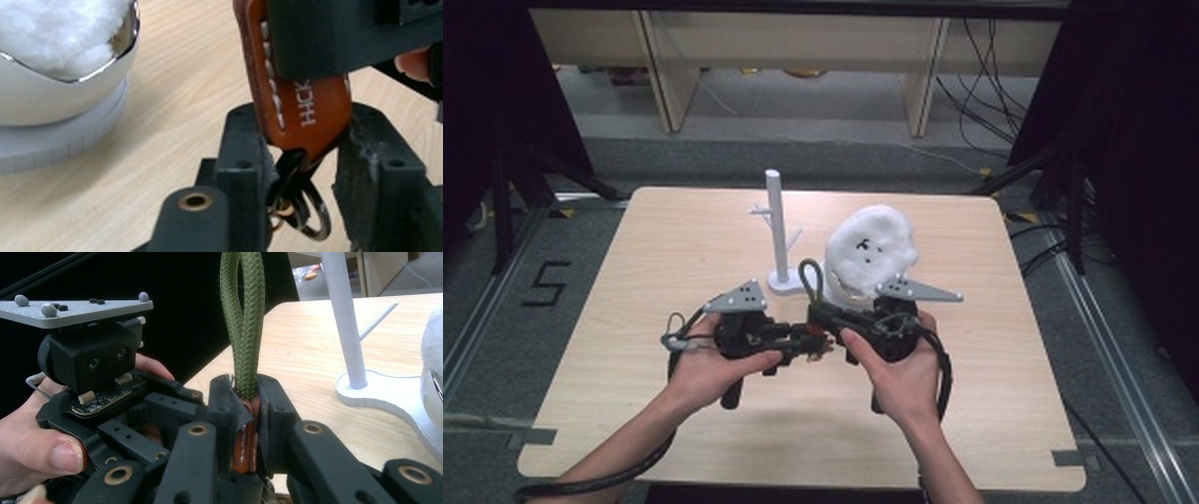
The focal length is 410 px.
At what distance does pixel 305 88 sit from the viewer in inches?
2.88

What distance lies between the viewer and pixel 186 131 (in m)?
0.318

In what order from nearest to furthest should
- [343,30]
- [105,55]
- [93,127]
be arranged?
[343,30]
[105,55]
[93,127]

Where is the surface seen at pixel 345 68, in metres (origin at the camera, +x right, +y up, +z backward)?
(0.023, 0.011, -0.075)

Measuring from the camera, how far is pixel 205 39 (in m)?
0.419

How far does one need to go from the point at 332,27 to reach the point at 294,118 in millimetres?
18

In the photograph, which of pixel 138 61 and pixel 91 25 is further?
pixel 138 61

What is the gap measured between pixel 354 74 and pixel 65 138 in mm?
306

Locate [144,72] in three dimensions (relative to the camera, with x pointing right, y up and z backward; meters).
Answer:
(-0.064, 0.045, -0.356)

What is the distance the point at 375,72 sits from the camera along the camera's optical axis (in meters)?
0.456

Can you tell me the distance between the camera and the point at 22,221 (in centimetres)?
24.0

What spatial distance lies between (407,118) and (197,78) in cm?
21.9

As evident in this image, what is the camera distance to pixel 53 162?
0.888 feet

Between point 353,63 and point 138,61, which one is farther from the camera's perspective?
point 138,61

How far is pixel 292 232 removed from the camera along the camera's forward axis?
276 millimetres

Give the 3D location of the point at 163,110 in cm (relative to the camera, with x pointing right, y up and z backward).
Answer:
(-4.4, 1.2, -33.0)

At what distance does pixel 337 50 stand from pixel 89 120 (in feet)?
0.786

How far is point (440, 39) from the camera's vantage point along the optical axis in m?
0.081

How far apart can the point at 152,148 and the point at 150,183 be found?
0.030 meters

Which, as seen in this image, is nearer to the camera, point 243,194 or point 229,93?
point 243,194

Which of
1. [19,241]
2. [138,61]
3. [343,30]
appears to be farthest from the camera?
[138,61]

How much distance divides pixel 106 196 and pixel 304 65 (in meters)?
0.214

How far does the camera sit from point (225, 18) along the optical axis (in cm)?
45.8
